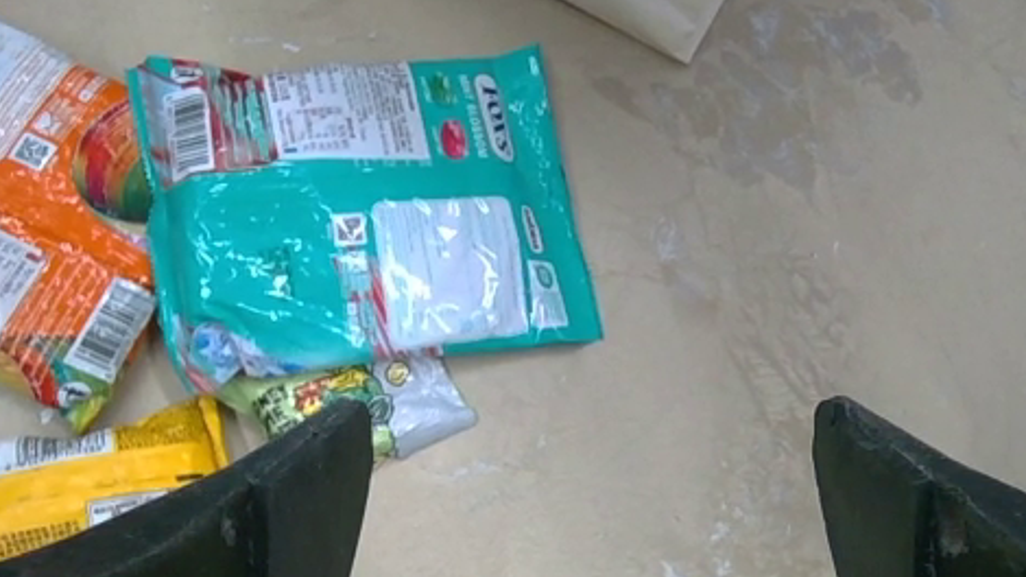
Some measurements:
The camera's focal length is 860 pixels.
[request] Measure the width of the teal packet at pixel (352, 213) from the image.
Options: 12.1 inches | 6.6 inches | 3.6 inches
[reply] 6.6 inches
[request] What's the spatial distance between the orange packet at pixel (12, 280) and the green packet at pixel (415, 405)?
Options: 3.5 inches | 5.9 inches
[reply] 5.9 inches
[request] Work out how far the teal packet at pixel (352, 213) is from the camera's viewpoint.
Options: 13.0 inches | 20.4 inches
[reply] 13.0 inches
